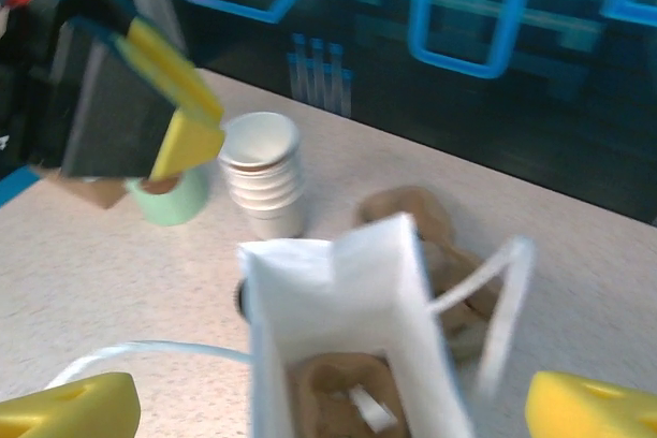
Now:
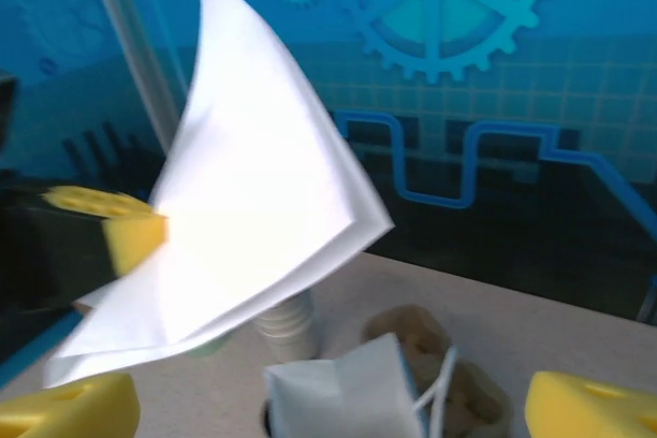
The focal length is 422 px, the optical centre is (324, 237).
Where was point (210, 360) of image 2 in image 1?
[183, 230]
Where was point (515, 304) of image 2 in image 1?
[525, 196]
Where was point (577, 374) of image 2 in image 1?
[581, 275]
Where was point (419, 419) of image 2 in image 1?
[434, 320]
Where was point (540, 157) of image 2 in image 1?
[603, 13]
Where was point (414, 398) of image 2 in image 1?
[431, 297]
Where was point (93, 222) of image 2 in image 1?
moved
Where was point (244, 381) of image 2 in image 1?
[219, 255]
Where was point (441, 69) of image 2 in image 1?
out of view
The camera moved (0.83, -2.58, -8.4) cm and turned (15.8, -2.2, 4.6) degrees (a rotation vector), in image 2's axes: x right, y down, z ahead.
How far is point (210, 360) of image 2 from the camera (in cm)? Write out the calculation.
Same point in image 1: (183, 230)
Lens distortion: small
Corrected for the turn = (183, 230) rotated by (-15.8, 2.2, -4.6) degrees = (201, 359)
Parallax in x = 201 - 210 = -9 px, too small to triangulate
Depth ≈ 69.6 cm
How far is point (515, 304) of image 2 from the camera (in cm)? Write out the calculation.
Same point in image 1: (525, 196)
Lens distortion: small
Corrected for the turn = (525, 196) rotated by (-15.8, 2.2, -4.6) degrees = (547, 296)
Parallax in x = 547 - 515 = 32 px
Pixels from centre = 547 - 324 = 223 px
Depth = (focal length · move right - pixels from centre · move ahead) / parallax = (422 · 0.83 - 223 · (-8.4)) / 32 = (350.26 - (-1873.2)) / 32 = 2223.46 / 32 = 69.5 cm
